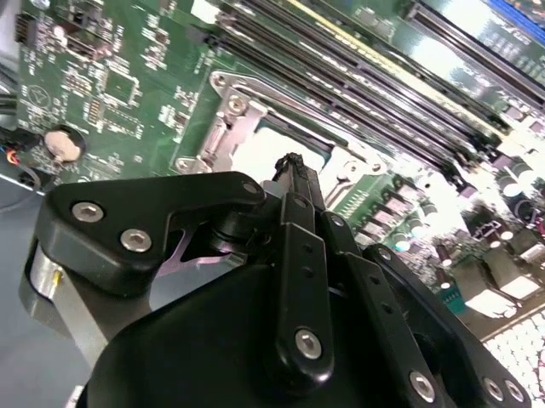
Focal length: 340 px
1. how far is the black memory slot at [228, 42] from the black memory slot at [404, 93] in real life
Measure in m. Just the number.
0.086
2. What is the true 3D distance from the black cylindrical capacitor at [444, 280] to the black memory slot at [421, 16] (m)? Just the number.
0.162
